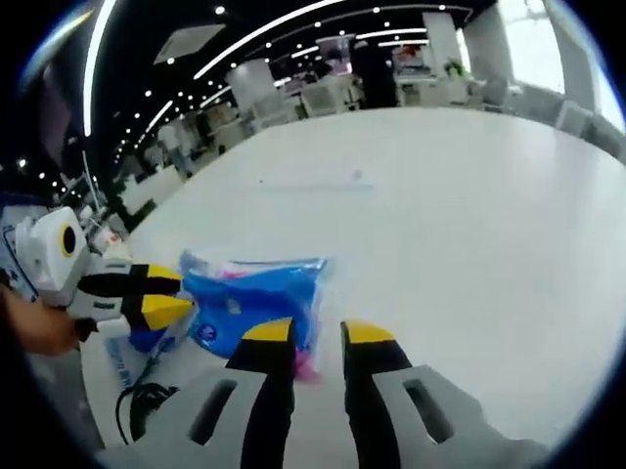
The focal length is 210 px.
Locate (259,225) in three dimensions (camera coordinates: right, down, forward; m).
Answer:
(-0.080, -0.007, 0.281)

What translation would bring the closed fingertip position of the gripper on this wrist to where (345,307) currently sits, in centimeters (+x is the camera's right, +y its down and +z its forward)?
(1.1, 0.5, 2.6)

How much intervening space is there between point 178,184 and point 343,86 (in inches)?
84.60

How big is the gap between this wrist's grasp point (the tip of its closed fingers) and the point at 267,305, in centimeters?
5.2

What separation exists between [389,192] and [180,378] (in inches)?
12.55

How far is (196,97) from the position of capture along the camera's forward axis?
3909mm

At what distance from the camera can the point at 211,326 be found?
0.520 ft

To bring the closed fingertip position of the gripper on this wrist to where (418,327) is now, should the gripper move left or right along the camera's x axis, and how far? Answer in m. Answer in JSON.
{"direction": "right", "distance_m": 0.060}

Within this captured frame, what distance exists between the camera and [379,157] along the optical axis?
0.341 metres

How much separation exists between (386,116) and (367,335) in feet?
2.226

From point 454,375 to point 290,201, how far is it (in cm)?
28.7

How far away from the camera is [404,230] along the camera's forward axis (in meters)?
0.197

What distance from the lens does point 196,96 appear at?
3.893 metres

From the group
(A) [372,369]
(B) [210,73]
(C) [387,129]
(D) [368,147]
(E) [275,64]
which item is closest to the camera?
(A) [372,369]

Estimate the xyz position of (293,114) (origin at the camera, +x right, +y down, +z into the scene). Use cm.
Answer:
(-38.6, -190.8, 302.2)

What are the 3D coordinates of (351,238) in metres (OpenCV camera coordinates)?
(0.035, 0.008, 0.209)

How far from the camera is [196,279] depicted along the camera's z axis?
157 mm

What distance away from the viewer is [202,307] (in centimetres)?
16.5

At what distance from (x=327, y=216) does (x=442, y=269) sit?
0.146m

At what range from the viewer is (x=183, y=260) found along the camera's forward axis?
0.775ft

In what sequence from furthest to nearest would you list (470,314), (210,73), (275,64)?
(210,73)
(275,64)
(470,314)

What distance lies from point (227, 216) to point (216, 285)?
20.8 centimetres

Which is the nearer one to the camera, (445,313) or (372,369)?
(372,369)

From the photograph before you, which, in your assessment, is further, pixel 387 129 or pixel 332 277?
pixel 387 129

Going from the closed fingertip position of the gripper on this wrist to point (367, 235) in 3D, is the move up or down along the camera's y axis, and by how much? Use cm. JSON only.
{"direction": "up", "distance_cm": 5.0}

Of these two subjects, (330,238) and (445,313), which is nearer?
(445,313)

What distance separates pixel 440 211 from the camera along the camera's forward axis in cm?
19.9
